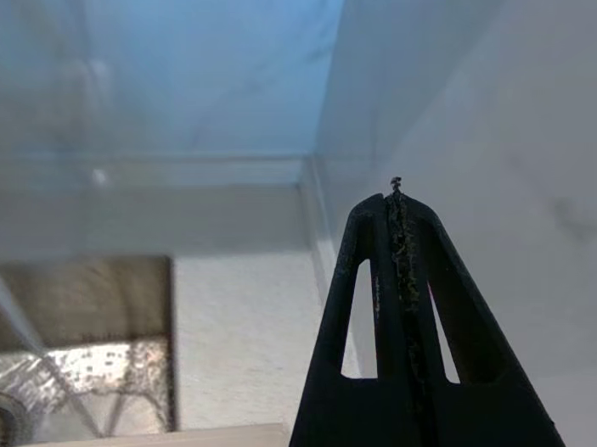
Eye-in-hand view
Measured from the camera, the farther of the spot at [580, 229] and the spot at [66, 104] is the spot at [66, 104].
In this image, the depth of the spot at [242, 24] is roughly 21 inches.
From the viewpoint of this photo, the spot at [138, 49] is 21 inches away.
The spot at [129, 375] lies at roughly 29 inches from the camera.
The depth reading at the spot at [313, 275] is 25 inches.
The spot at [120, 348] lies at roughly 30 inches from the camera.
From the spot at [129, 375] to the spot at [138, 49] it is 17 inches.
